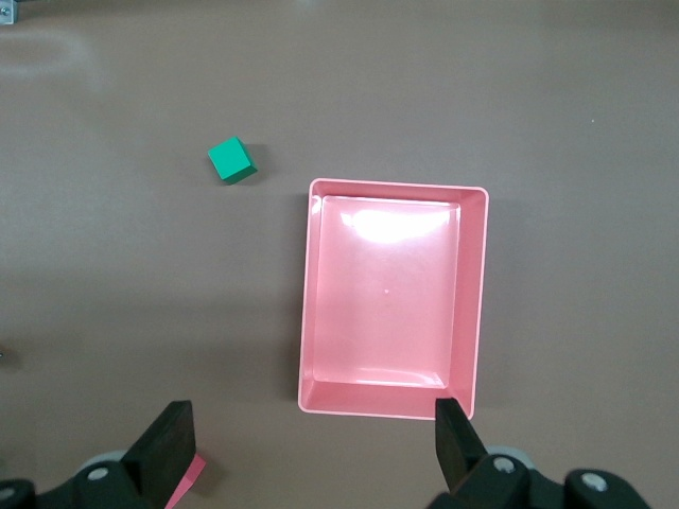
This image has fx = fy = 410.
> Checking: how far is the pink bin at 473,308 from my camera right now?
I'd estimate 57.7 cm.
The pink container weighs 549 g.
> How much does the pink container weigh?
549 g
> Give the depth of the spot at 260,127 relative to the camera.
The spot at 260,127 sits about 64.8 cm away.
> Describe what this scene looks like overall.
The camera looks down on a plain grey-brown surface with a few things on it, mainly a glossy pink tray and a small green block. The tray is empty and reflects light from above. Black gripper fingers reach in from the bottom edge, and a bit of something pink shows by the left one.
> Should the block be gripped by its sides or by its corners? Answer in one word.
Sides
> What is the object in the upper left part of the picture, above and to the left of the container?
A small green block
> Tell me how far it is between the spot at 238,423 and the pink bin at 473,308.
roughly 41.6 cm
